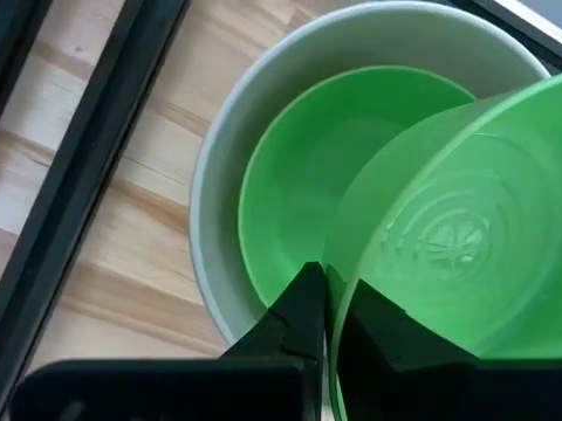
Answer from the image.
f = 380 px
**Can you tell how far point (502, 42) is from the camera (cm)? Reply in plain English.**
Maybe 13.2 centimeters.

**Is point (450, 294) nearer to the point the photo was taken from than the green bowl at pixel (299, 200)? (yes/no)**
Yes

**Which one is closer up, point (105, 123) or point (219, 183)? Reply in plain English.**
It's point (219, 183).

